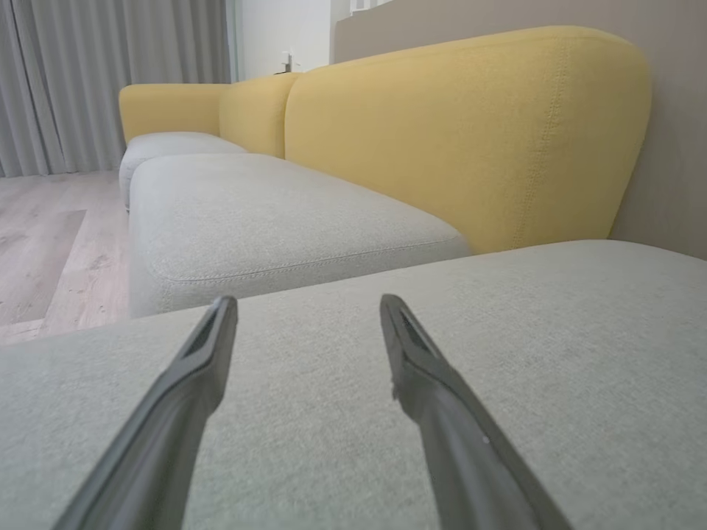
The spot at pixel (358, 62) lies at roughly 42 inches from the camera.
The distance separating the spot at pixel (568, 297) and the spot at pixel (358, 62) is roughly 38 inches.
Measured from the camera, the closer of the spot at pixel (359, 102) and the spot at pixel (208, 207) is the spot at pixel (208, 207).
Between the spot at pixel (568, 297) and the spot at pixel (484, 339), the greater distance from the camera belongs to the spot at pixel (568, 297).
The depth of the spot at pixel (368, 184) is 40 inches.
